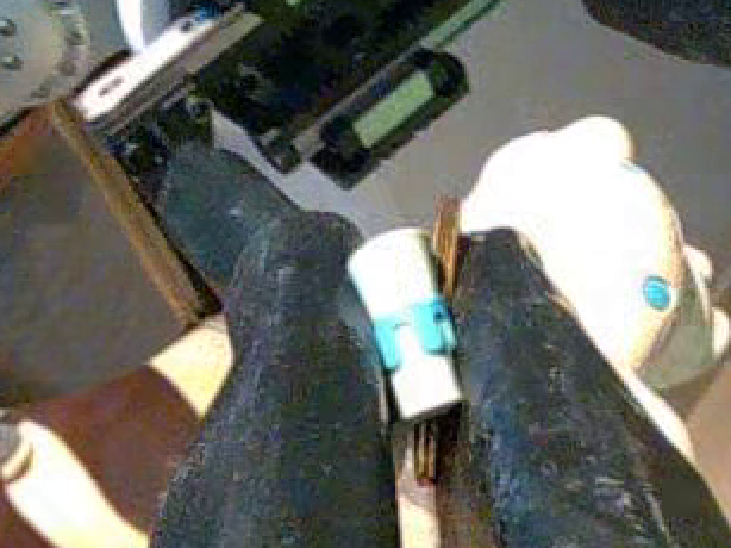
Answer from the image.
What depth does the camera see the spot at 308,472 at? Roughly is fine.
7 cm
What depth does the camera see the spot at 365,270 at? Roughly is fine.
9 cm
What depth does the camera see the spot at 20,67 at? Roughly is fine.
24 cm
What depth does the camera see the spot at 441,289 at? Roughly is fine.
9 cm
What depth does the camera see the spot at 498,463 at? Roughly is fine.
7 cm
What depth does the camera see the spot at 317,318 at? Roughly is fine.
8 cm
